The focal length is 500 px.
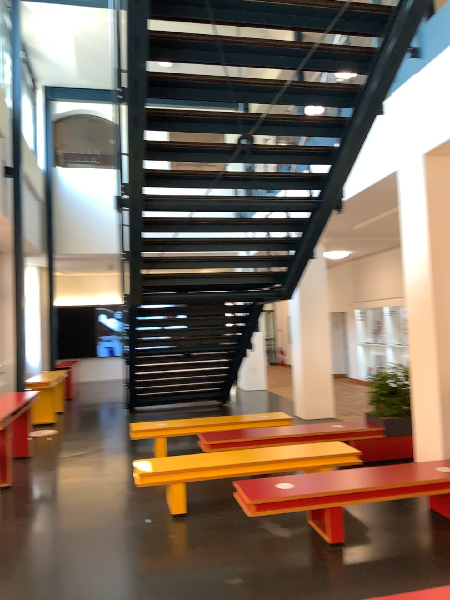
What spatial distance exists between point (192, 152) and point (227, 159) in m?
0.36

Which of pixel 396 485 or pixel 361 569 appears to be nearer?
pixel 361 569

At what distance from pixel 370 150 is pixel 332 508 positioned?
3271 mm

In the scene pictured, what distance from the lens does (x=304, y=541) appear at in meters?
4.02

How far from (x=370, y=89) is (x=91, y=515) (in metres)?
4.58

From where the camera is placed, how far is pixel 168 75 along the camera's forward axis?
13.4 ft

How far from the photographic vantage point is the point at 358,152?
4.80 m

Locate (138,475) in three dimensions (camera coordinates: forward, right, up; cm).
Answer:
(473, -81, -173)

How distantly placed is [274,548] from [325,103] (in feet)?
12.5

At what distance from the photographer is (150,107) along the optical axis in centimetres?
432

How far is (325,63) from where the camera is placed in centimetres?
422

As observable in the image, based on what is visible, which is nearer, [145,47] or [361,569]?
[361,569]

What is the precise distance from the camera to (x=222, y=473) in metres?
4.77

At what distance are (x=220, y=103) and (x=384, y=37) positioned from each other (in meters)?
1.43

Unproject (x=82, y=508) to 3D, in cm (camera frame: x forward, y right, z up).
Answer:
(480, -137, -207)

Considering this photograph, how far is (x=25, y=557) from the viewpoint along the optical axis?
3.89m

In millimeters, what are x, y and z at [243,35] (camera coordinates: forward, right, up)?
(3930, 155, 2032)

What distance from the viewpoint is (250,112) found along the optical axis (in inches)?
177

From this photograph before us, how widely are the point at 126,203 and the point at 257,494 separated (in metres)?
2.94

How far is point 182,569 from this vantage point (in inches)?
143
